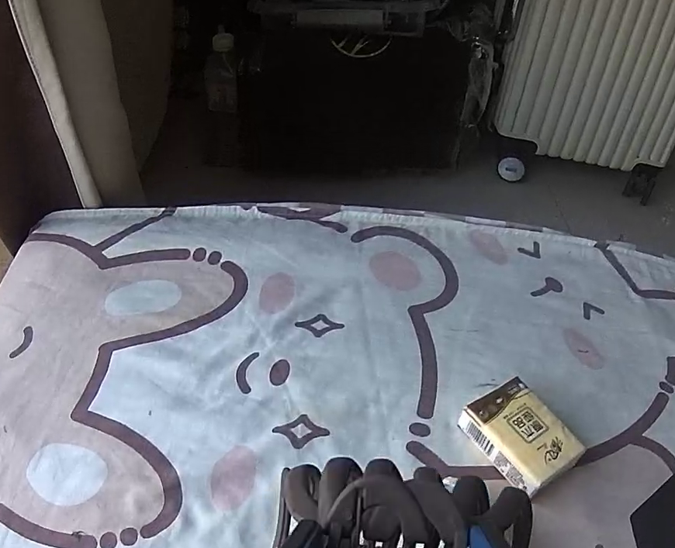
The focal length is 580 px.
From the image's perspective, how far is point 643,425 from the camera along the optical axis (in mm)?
404

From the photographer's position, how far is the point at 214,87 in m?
0.852

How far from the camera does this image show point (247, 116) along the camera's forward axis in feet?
2.815

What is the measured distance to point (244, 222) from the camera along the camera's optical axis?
21.46 inches

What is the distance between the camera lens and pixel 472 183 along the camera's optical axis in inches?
38.46

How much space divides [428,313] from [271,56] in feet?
1.707

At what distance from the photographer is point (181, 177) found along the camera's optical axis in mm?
895

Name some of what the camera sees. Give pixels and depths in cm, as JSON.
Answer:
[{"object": "cartoon blanket", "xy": [150, 377], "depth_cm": 41.3}, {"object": "dark cabinet", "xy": [352, 91], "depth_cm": 84.4}, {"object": "cream ribbed suitcase", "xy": [613, 66], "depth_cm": 85.6}, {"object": "yellow tissue pack", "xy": [522, 435], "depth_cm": 36.0}]

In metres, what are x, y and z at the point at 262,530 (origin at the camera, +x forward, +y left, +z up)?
(0.326, 0.048, -0.154)

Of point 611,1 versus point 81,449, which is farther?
point 611,1

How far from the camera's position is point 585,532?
0.332 meters

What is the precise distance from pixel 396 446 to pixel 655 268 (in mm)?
377

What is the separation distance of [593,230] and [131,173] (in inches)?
28.52

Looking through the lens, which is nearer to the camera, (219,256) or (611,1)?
(219,256)

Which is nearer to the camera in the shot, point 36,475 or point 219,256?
point 36,475

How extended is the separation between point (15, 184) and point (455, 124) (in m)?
0.653

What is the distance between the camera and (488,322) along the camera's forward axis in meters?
0.478

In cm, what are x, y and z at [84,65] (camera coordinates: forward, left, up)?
(46.2, 22.6, 19.7)
